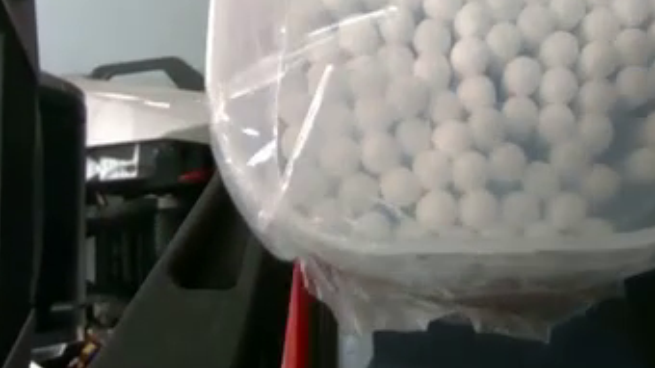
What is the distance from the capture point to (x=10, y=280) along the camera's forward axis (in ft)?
1.11

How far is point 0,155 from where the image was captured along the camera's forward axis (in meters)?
0.33

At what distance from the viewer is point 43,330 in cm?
38.7

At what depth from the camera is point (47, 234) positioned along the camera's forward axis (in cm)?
39.3

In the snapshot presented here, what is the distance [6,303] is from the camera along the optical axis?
33.3 cm

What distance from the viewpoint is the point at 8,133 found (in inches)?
13.36

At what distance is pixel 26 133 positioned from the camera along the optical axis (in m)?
0.36

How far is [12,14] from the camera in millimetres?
352

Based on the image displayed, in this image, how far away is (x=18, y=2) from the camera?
14.03 inches
